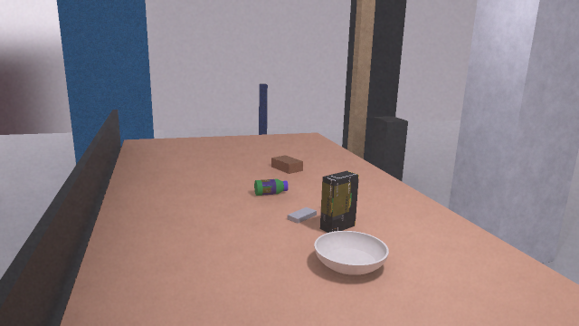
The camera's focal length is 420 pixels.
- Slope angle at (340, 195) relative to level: 90 degrees
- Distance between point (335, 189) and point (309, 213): 0.14 m
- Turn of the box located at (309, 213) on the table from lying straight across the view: 48 degrees
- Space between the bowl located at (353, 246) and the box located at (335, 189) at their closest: 0.06 m
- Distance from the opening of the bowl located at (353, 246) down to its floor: 0.03 m
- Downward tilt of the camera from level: 16 degrees
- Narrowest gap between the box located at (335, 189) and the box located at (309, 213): 0.06 m
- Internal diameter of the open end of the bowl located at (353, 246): 0.14 m
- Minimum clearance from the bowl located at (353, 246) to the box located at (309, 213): 0.14 m
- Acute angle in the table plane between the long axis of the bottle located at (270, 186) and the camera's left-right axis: 17 degrees
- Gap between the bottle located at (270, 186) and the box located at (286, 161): 0.17 m
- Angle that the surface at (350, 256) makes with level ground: 0 degrees
